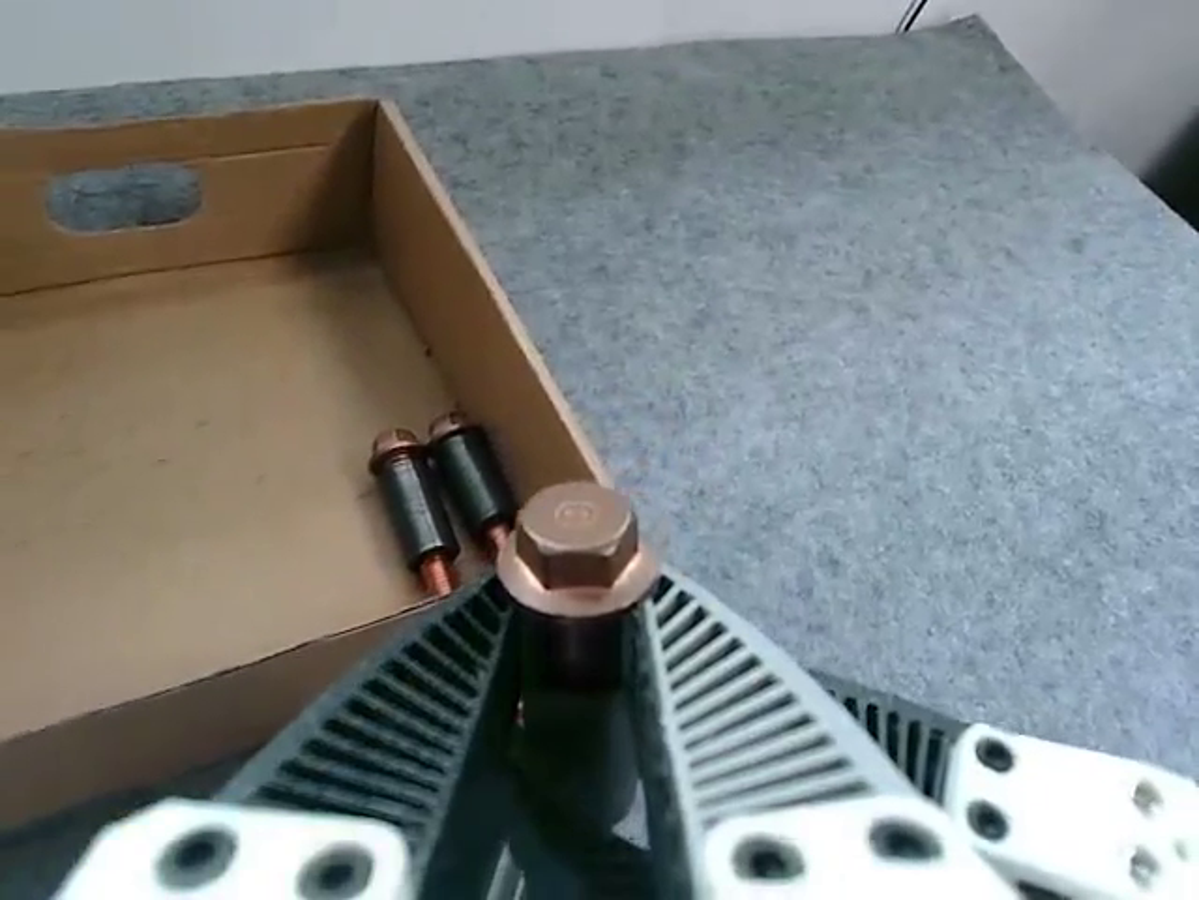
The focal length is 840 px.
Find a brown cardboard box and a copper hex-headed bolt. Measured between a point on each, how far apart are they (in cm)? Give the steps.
Brown cardboard box: at (207, 370), depth: about 29.7 cm
Copper hex-headed bolt: at (401, 469), depth: about 27.1 cm
Offset across the image: about 8.1 cm
Depth offset = 29.7 - 27.1 = 2.6 cm
Total distance = sqrt(offset across the image^2 + depth offset^2) = sqrt(8.1^2 + 2.6^2) = 8.5 cm
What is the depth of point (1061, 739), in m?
0.297
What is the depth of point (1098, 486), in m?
0.378
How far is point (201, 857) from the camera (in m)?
0.073
